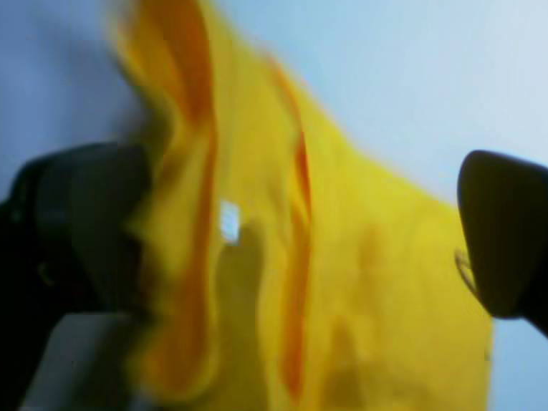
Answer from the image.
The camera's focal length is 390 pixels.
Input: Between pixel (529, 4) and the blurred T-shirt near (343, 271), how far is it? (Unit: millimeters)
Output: 444 mm
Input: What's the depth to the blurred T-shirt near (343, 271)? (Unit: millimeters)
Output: 215 mm
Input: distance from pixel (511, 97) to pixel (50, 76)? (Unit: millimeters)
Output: 391 mm
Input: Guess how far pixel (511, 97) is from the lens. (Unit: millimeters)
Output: 375 mm
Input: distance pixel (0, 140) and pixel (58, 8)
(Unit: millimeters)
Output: 71 mm
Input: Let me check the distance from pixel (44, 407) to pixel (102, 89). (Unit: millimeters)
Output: 143 mm
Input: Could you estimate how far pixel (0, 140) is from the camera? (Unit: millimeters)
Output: 176 mm
